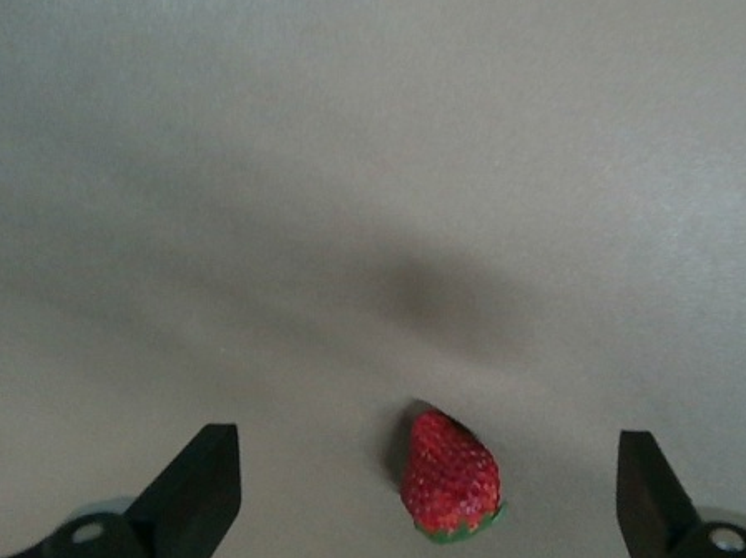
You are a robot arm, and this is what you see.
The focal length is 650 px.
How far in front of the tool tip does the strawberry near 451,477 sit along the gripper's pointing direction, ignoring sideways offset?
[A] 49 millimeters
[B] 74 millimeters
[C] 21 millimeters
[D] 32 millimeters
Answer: [D] 32 millimeters
